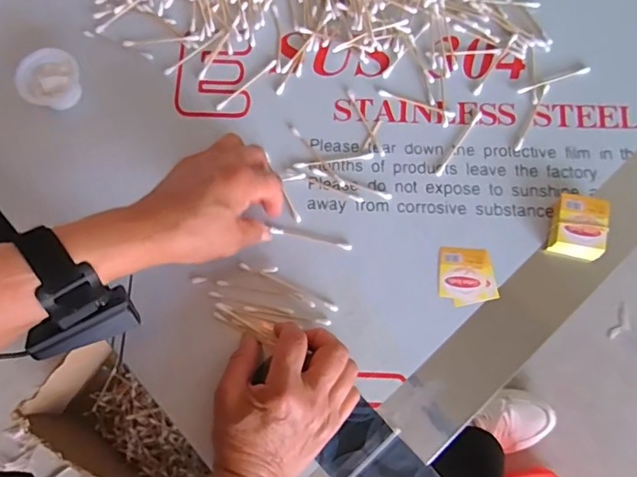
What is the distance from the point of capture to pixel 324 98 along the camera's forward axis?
465 millimetres

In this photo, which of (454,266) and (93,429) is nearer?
(454,266)

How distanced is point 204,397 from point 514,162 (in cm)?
33.9

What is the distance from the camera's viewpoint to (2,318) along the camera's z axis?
28.7 centimetres

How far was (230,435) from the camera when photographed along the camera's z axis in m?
0.350

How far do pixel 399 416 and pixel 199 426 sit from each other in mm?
163

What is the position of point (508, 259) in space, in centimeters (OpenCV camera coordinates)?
(16.4, 1.8, 43.0)

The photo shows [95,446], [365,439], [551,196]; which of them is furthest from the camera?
[95,446]

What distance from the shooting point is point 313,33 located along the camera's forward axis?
18.44 inches

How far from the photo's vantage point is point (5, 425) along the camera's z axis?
826mm

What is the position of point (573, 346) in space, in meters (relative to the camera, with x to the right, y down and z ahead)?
(0.435, 0.185, 0.853)

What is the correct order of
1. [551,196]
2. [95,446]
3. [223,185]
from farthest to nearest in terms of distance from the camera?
[95,446]
[551,196]
[223,185]

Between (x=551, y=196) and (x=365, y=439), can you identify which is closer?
(x=365, y=439)

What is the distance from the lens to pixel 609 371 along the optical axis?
2.798ft

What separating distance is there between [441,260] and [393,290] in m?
0.049

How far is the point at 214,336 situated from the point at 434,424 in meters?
0.192

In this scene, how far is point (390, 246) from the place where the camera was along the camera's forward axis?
0.432 metres

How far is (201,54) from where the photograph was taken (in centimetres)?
47.4

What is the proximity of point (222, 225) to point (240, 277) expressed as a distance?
84 mm

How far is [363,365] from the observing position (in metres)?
0.407

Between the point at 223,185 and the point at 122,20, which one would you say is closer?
the point at 223,185

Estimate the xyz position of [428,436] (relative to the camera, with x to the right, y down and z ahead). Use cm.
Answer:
(8.7, 15.8, 39.6)

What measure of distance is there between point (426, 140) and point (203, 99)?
0.209m
